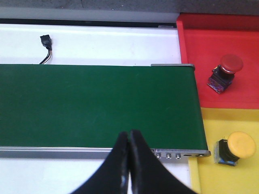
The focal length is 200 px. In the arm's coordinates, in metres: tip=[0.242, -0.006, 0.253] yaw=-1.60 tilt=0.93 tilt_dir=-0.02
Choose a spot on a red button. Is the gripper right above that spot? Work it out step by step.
Red button: pixel (226, 71)
Spot straight below the gripper: (136, 188)
Gap right in the picture ≈ 0.164 m
Gap up in the picture ≈ 0.181 m
Picture right, in the arm's axes = (cos(yaw), sin(yaw)) = (cos(-1.60), sin(-1.60)) = (-0.029, -1.000)
Picture up, in the arm's axes = (-sin(yaw), cos(yaw)) = (1.000, -0.029)
Move = gap right × picture right + gap up × picture up = 0.164 × (-0.029, -1.000) + 0.181 × (1.000, -0.029) = (0.176, -0.169) m
Goal = tip + move = (0.242, -0.006) + (0.176, -0.169) = (0.418, -0.175) m
Length of the move = √(0.176² + (-0.169)²) = 0.244 m
Lined up (within 0.02 m)? 0.244 ≥ 0.02, so no
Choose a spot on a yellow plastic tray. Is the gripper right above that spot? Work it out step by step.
Yellow plastic tray: pixel (202, 177)
Spot straight below the gripper: (136, 188)
Gap right in the picture ≈ 0.108 m
Gap up in the picture ≈ 0.022 m
Picture right, in the arm's axes = (cos(yaw), sin(yaw)) = (cos(-1.60), sin(-1.60)) = (-0.029, -1.000)
Picture up, in the arm's axes = (-sin(yaw), cos(yaw)) = (1.000, -0.029)
Move = gap right × picture right + gap up × picture up = 0.108 × (-0.029, -1.000) + 0.022 × (1.000, -0.029) = (0.019, -0.109) m
Goal = tip + move = (0.242, -0.006) + (0.019, -0.109) = (0.261, -0.115) m
Length of the move = √(0.019² + (-0.109)²) = 0.111 m
Lined up (within 0.02 m)? 0.111 ≥ 0.02, so no
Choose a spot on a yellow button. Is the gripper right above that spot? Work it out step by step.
Yellow button: pixel (235, 147)
Spot straight below the gripper: (136, 188)
Gap right in the picture ≈ 0.138 m
Gap up in the picture ≈ 0.047 m
Picture right, in the arm's axes = (cos(yaw), sin(yaw)) = (cos(-1.60), sin(-1.60)) = (-0.029, -1.000)
Picture up, in the arm's axes = (-sin(yaw), cos(yaw)) = (1.000, -0.029)
Move = gap right × picture right + gap up × picture up = 0.138 × (-0.029, -1.000) + 0.047 × (1.000, -0.029) = (0.043, -0.139) m
Goal = tip + move = (0.242, -0.006) + (0.043, -0.139) = (0.285, -0.145) m
Length of the move = √(0.043² + (-0.139)²) = 0.145 m
Lined up (within 0.02 m)? 0.145 ≥ 0.02, so no
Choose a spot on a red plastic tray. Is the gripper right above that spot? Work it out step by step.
Red plastic tray: pixel (194, 36)
Spot straight below the gripper: (136, 188)
Gap right in the picture ≈ 0.153 m
Gap up in the picture ≈ 0.341 m
Picture right, in the arm's axes = (cos(yaw), sin(yaw)) = (cos(-1.60), sin(-1.60)) = (-0.029, -1.000)
Picture up, in the arm's axes = (-sin(yaw), cos(yaw)) = (1.000, -0.029)
Move = gap right × picture right + gap up × picture up = 0.153 × (-0.029, -1.000) + 0.341 × (1.000, -0.029) = (0.337, -0.163) m
Goal = tip + move = (0.242, -0.006) + (0.337, -0.163) = (0.579, -0.169) m
Length of the move = √(0.337² + (-0.163)²) = 0.374 m
Lined up (within 0.02 m)? 0.374 ≥ 0.02, so no
